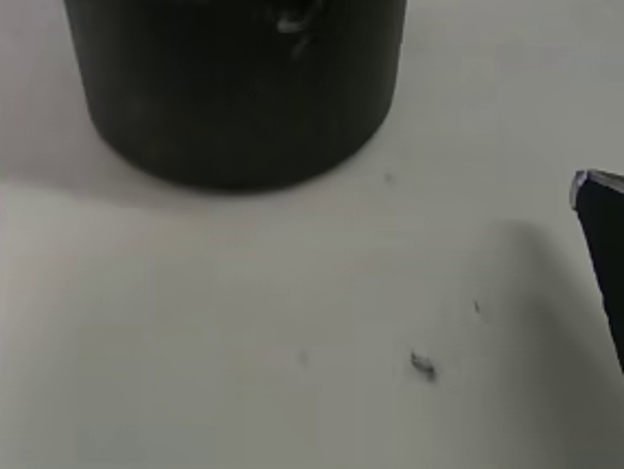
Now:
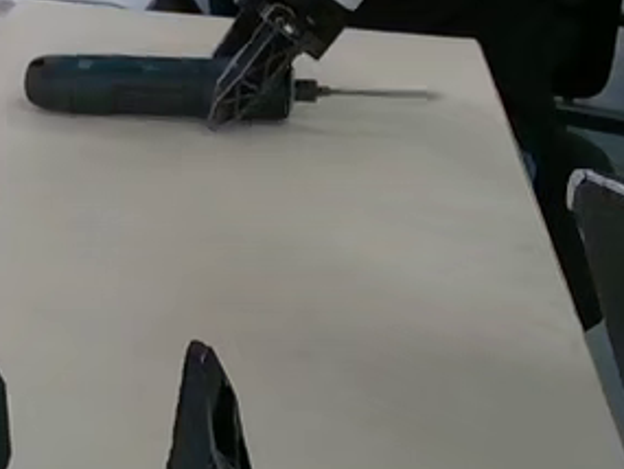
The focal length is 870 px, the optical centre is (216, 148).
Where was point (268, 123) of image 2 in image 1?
out of view
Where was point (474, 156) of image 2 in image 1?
out of view
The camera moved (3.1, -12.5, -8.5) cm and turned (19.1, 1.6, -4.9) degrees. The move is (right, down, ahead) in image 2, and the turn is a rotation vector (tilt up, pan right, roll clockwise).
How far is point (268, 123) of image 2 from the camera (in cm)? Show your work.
Match in image 1: out of view, so can't triangulate
Depth ~ 53.9 cm
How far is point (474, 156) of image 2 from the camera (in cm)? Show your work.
Match in image 1: out of view, so can't triangulate
Depth ~ 50.7 cm
